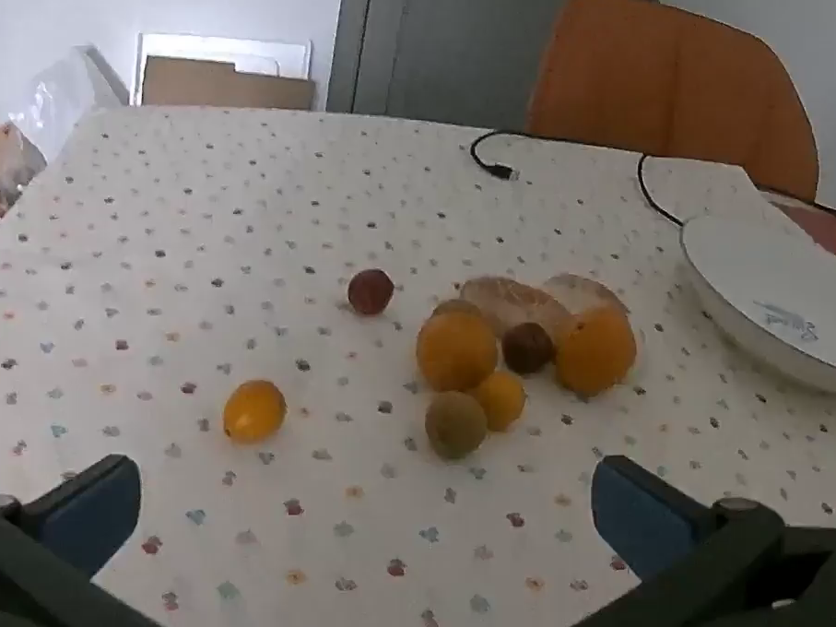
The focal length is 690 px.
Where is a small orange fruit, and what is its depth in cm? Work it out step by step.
Pixel: (256, 408)
Opposite edges: (224, 411), (286, 411)
Apparent size = 286 - 224 = 62 px
True size ~ 2.5 cm
Depth = focal length * true size / apparent size = 690 * 2.5 / 62 = 27.8 cm
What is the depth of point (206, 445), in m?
0.268
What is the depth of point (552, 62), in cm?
76.5
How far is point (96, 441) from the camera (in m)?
0.258
